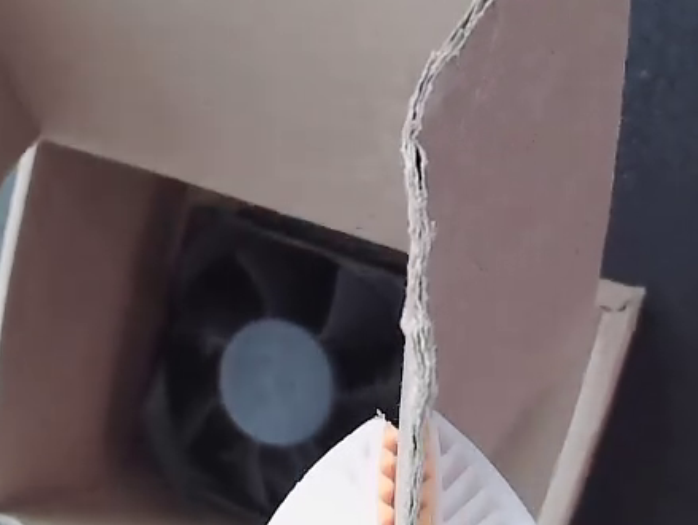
Work out how far the black cooling fan seen at 269,376 is from the camera's viewpoint. Use centimeters. Answer in JSON. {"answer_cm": 27.7}
Depth-wise, how much farther is the spot at pixel 210,218 than the spot at pixel 23,225? Use centimeters. Answer in JSON. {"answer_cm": 4.8}
What's the length of the vector from the spot at pixel 24,301 to the black cooling fan seen at 269,376? Use centimeters. Answer in JSON. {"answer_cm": 8.3}
